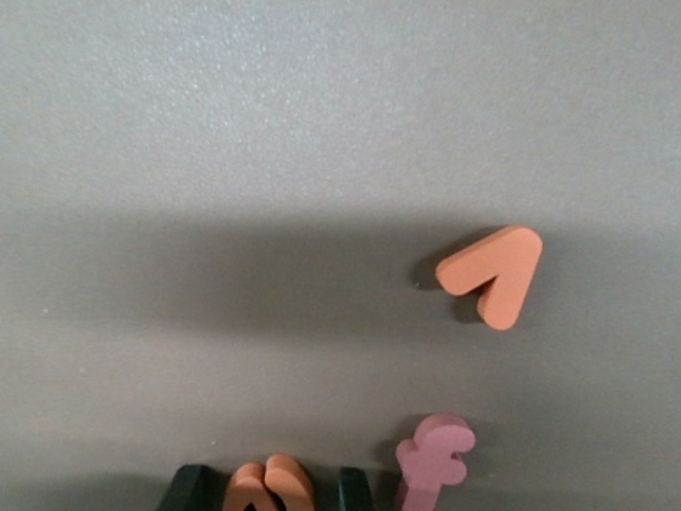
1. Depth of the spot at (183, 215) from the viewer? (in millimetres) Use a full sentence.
Judging by eye, the spot at (183, 215) is 140 millimetres from the camera.
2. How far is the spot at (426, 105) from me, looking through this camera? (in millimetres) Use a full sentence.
Measured from the camera, the spot at (426, 105) is 140 millimetres away.
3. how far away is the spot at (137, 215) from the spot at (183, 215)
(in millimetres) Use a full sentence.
The real-world distance between the spot at (183, 215) and the spot at (137, 215) is approximately 12 millimetres.
